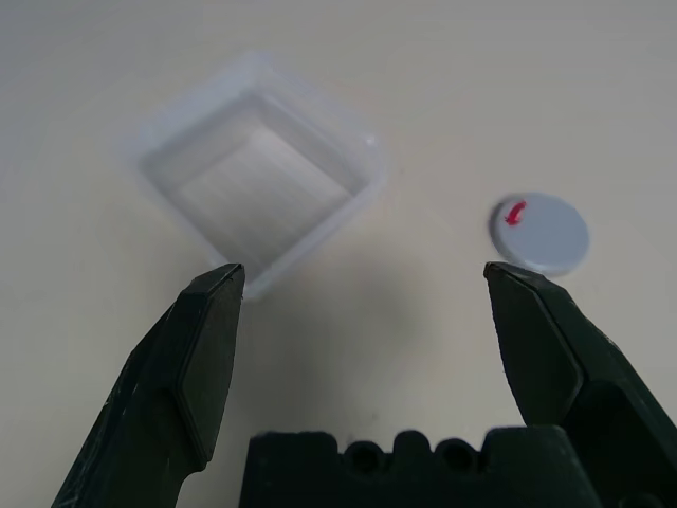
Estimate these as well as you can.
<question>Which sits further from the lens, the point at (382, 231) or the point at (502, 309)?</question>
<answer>The point at (382, 231)</answer>
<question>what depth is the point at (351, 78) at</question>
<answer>9.8 inches</answer>
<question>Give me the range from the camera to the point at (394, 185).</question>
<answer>8.4 inches</answer>
